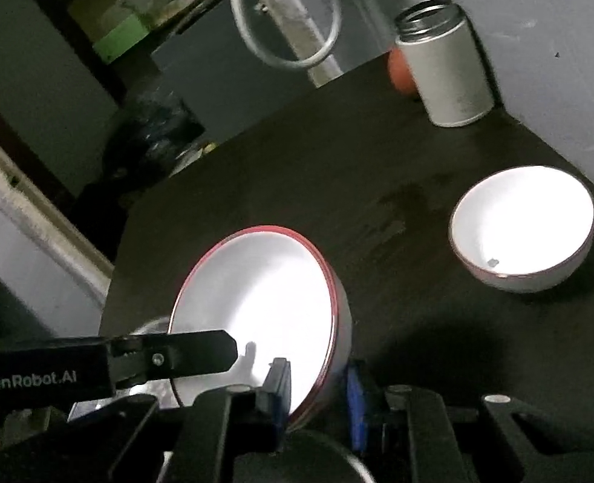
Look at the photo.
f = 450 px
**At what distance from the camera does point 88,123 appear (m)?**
1.80 meters.

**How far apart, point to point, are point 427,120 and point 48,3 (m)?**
2.00 meters.

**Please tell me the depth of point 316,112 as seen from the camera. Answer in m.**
0.54 meters.

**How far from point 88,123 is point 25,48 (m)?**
0.47 meters.

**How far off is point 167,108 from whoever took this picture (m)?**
1.75 meters.

